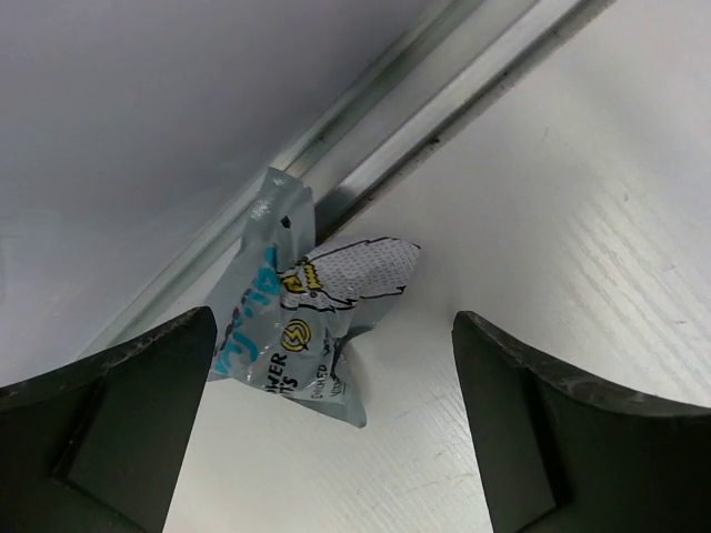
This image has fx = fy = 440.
Check whether the aluminium edge rail at (444, 100) sits less than 0.05 m away from the jaw tips.
no

For alignment with the pale blue foil snack packet at (300, 317), what lateral step should the arm take (m)? A rough figure will do.
Best guess: 0.01 m to the left.

